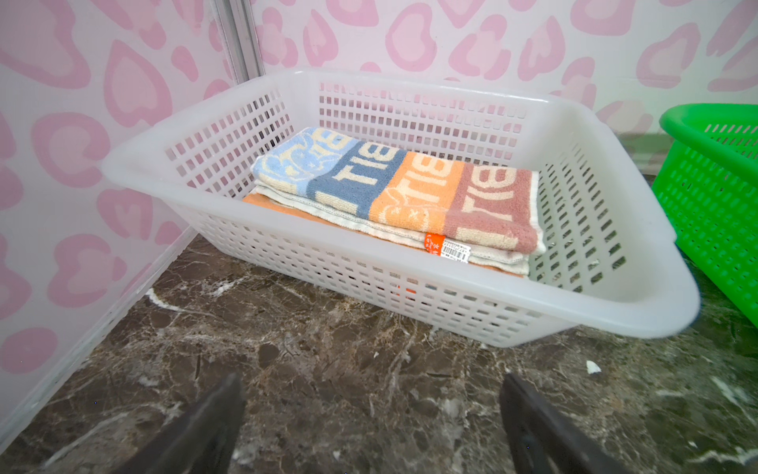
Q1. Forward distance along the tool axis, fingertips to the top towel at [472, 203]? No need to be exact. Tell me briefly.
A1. Around 17 cm to go.

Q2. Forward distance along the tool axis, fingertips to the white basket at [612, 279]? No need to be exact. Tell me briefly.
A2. Around 5 cm to go.

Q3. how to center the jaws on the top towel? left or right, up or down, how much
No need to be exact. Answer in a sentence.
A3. Move 10 cm right and 0 cm up.

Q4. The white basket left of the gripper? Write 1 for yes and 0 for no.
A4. 0

